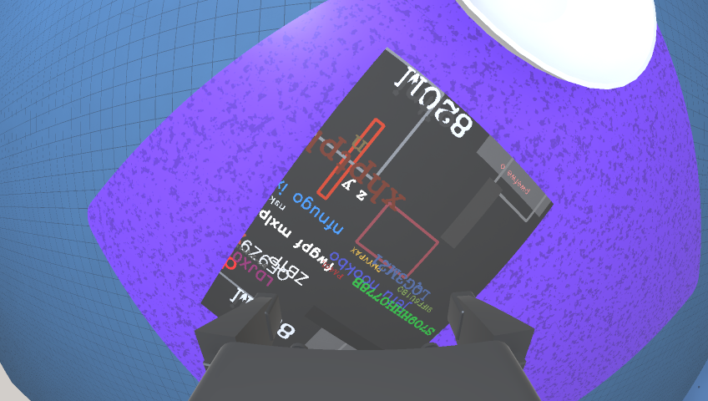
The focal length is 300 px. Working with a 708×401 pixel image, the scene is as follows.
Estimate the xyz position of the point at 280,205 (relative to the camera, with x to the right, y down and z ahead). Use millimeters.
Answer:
(-40, 3, 157)

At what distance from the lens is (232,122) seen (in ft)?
0.539

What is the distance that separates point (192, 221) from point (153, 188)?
0.131 ft

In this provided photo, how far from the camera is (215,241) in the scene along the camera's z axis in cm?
18.0

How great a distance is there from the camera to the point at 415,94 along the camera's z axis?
14.3 cm

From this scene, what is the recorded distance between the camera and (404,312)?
0.167m

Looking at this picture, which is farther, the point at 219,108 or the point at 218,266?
the point at 218,266

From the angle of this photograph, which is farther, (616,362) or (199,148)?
(616,362)

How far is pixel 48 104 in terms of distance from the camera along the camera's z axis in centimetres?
16.5

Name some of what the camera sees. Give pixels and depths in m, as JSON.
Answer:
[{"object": "book", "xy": [383, 220], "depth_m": 0.156}]

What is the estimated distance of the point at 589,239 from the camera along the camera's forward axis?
0.558 feet

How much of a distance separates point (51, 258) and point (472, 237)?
40.4 centimetres

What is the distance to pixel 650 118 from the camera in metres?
0.148

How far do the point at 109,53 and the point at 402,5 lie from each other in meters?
0.221

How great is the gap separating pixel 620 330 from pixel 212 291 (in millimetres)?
363

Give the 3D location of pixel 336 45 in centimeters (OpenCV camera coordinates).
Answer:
(-1.0, -8.9, 15.3)

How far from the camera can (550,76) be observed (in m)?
0.150
